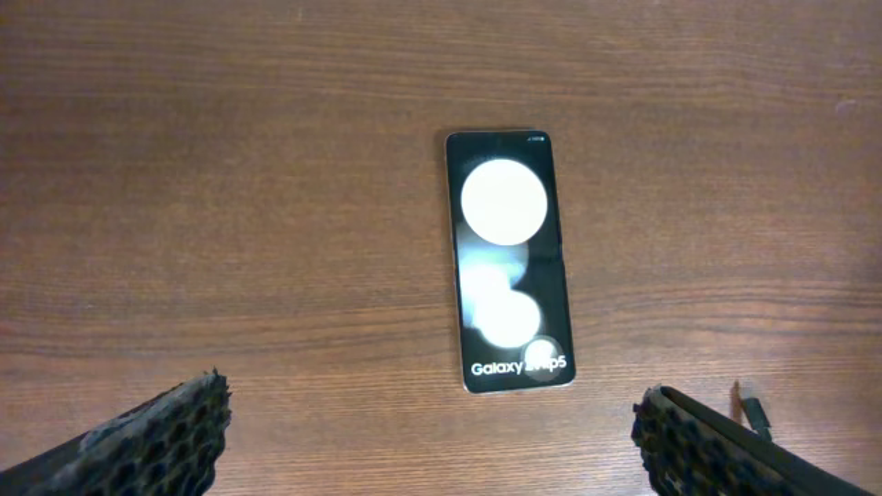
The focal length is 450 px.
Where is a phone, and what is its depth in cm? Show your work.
Pixel: (516, 331)
Opposite edges: (495, 133), (521, 388)
Apparent size = sqrt((521 - 495)^2 + (388 - 133)^2) = 256 px
Actual size ≈ 16.2 cm
Distance = focal length * actual size / apparent size = 450 * 16.2 / 256 = 28.5 cm
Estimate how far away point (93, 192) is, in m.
0.269
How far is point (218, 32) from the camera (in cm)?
29.2
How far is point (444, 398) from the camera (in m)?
0.270
